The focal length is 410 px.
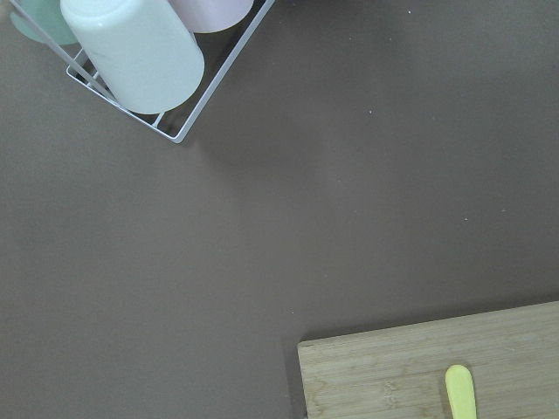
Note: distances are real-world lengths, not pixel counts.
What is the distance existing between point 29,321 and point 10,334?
2.1 centimetres

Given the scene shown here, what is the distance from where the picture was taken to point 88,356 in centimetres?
37.2

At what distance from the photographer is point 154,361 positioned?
0.370 meters

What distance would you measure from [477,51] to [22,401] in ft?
1.775

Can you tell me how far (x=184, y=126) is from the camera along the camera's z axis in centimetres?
39.0

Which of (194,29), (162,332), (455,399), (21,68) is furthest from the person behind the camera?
(21,68)

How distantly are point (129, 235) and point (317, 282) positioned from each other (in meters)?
0.182

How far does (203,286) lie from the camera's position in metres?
0.377

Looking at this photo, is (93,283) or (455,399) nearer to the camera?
(455,399)

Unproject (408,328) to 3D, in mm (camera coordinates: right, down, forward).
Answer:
(111, 101, 350)

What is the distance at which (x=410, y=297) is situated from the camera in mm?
368

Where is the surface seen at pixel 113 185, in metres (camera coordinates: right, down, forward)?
(-0.161, -0.025, 0.392)

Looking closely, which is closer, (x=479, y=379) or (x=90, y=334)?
(x=479, y=379)

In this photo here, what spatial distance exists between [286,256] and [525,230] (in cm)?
22.0

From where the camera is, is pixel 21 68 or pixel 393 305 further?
pixel 21 68

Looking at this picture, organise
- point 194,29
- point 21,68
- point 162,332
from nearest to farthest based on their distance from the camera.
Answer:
point 194,29
point 162,332
point 21,68

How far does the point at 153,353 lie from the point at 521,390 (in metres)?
0.321

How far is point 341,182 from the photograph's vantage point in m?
0.384

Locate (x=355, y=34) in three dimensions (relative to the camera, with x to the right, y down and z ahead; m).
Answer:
(0.074, -0.176, 0.402)

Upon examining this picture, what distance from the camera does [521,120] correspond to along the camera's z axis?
38.4cm

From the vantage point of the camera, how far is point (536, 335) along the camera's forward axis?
1.135 ft

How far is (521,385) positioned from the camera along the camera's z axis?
0.341 meters

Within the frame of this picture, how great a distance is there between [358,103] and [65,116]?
0.947 feet
